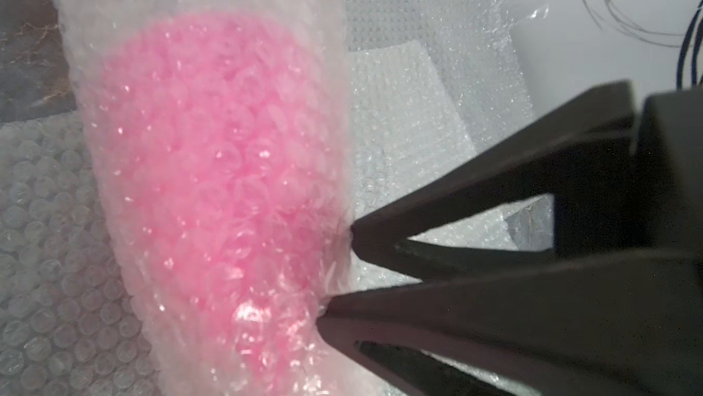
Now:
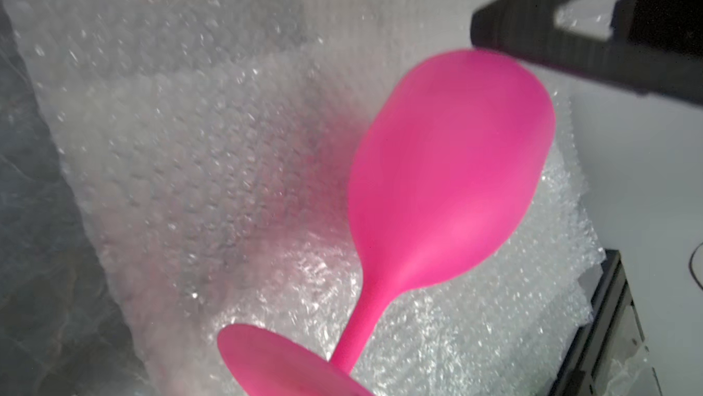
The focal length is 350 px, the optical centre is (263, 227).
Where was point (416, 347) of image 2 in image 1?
hidden
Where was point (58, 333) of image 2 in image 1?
out of view
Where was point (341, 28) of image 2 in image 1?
hidden
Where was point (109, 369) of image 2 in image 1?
out of view
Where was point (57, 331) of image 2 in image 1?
out of view
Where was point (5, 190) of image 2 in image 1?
out of view
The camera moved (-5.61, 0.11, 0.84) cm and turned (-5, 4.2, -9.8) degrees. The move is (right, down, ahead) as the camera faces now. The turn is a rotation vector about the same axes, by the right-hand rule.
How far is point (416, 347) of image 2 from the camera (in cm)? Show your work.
Same point in image 1: hidden, so can't triangulate
Estimated depth ≈ 21.4 cm
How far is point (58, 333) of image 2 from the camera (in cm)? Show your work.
Same point in image 1: out of view, so can't triangulate
Estimated depth ≈ 12.3 cm
